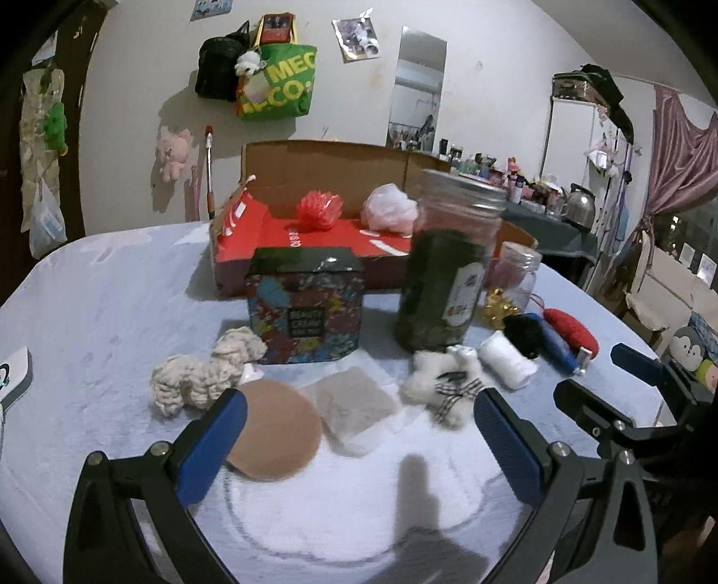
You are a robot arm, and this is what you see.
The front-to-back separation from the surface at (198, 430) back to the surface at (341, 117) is 106.0 centimetres.
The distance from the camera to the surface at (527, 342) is 19.7 centimetres.
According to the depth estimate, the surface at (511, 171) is 146.2 centimetres from the camera.
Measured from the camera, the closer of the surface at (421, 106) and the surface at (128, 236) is the surface at (128, 236).
